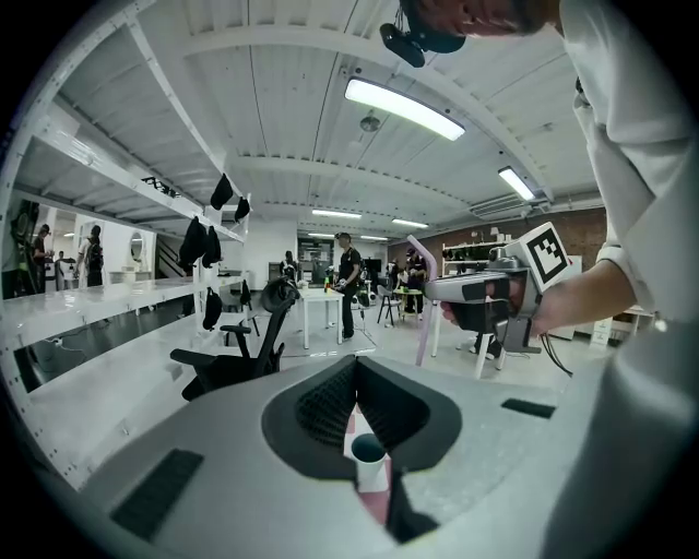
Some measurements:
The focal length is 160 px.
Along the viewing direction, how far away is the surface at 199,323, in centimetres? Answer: Roughly 116.9 centimetres.
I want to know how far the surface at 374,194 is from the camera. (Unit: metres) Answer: Roughly 3.498 metres.
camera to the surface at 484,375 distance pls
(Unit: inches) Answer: Roughly 56.3 inches.
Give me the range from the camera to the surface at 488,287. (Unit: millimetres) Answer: Roughly 162 millimetres.
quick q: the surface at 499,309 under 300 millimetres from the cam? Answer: Yes.
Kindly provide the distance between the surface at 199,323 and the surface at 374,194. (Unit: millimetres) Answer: Roughly 3788 millimetres.
